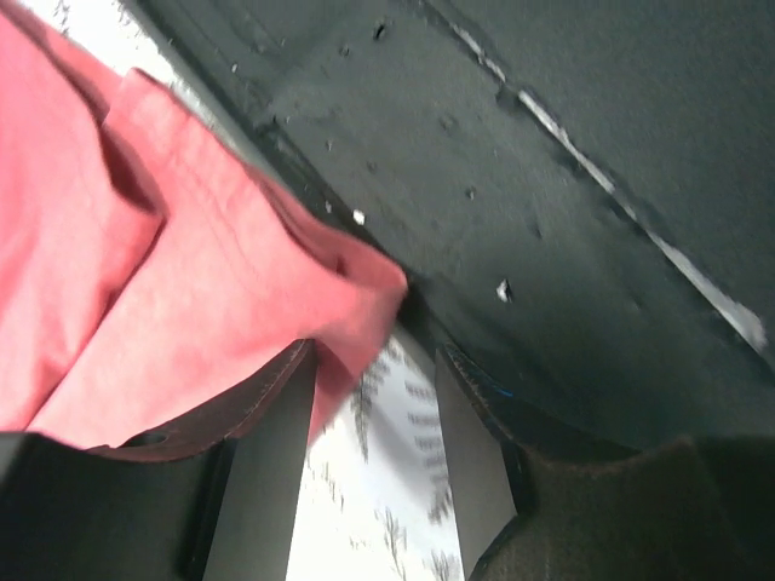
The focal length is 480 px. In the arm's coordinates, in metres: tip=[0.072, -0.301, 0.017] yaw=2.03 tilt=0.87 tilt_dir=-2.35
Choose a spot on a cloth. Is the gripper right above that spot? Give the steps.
Cloth: at (162, 269)
Spot straight below the gripper: (373, 352)
Offset right in the picture ≈ -0.077 m
Offset up in the picture ≈ 0.026 m
Picture right, in the arm's axes = (cos(yaw), sin(yaw)) = (cos(2.03), sin(2.03)) = (-0.443, 0.896)
Picture up, in the arm's axes = (-sin(yaw), cos(yaw)) = (-0.896, -0.443)
Move = offset right × picture right + offset up × picture up = -0.077 × (-0.443, 0.896) + 0.026 × (-0.896, -0.443) = (0.011, -0.081) m
Target = tip + move = (0.072, -0.301) + (0.011, -0.081) = (0.083, -0.382) m
Distance to move = √(0.011² + (-0.081)²) = 0.082 m
Lined up (within 0.02 m)? 0.082 ≥ 0.02, so no
